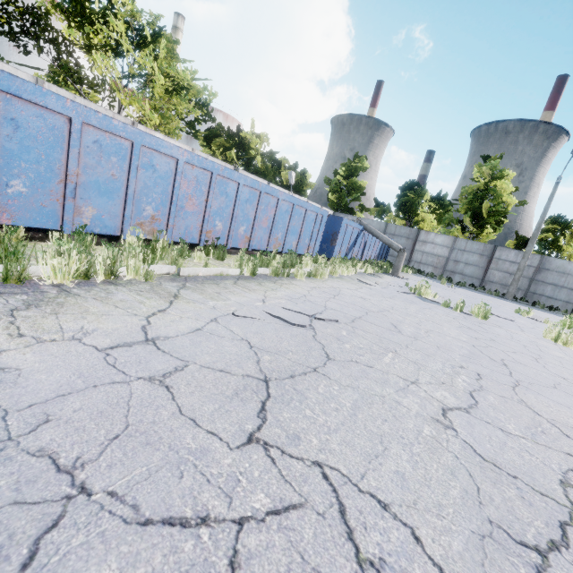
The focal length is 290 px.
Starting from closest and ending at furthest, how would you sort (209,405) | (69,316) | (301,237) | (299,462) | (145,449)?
1. (145,449)
2. (299,462)
3. (209,405)
4. (69,316)
5. (301,237)

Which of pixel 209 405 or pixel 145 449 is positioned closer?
pixel 145 449

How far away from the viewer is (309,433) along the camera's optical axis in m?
1.92

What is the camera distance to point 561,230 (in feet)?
77.5

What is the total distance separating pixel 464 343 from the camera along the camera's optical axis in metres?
5.33

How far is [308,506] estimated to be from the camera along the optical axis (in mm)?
1413

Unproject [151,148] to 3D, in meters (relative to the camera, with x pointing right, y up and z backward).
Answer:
(-2.66, 2.73, -5.66)

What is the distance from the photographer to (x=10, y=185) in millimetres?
4215

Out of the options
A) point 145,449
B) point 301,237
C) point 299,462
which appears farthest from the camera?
point 301,237

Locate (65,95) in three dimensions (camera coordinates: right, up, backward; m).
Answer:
(-7.37, 6.39, -9.57)

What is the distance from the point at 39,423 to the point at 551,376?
6.47 metres

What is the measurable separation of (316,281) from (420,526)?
6589mm

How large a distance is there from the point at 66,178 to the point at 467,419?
21.0 ft

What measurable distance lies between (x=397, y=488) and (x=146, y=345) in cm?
214

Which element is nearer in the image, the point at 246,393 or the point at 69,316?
the point at 246,393

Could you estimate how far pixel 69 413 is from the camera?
160 cm

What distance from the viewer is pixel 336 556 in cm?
122

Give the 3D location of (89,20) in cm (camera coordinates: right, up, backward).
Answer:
(-845, 1140, -1227)

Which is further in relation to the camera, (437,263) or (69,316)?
(437,263)

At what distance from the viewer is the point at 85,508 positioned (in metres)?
1.16

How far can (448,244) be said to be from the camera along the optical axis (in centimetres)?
2434

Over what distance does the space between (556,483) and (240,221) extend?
26.0 ft

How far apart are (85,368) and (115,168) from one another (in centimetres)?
463
